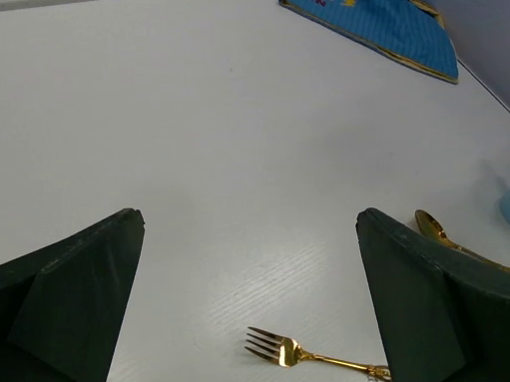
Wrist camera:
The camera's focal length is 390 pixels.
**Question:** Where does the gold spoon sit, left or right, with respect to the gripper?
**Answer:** right

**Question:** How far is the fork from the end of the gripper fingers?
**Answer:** around 27.7 cm

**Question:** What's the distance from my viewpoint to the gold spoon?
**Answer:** around 48.4 cm

